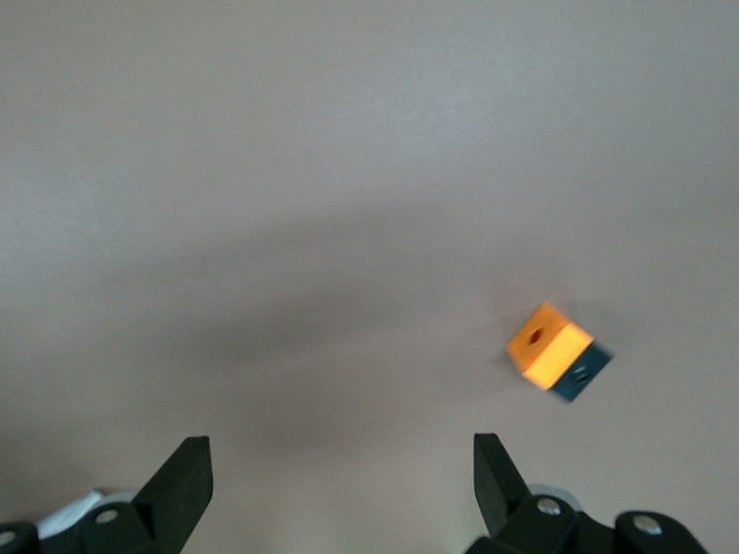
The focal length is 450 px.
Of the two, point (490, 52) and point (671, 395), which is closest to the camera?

point (490, 52)

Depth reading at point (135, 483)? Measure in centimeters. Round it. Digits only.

61

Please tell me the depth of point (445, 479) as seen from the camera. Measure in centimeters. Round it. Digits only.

60

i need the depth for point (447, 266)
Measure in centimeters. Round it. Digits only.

53

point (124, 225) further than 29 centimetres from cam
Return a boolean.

true

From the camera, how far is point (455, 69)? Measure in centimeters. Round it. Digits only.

47

